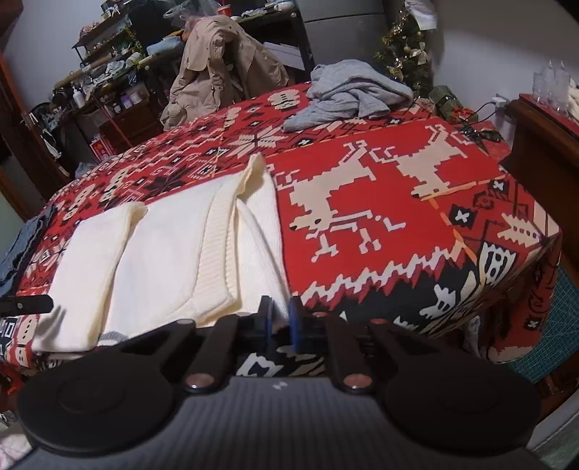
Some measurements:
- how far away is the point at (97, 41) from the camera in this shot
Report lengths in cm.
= 135.7
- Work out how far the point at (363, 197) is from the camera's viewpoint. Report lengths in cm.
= 22.9
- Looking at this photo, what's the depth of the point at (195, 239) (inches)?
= 9.1
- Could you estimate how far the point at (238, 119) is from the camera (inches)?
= 18.6
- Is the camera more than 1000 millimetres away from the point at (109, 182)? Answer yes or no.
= No.
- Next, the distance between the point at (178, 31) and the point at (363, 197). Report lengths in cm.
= 170.1
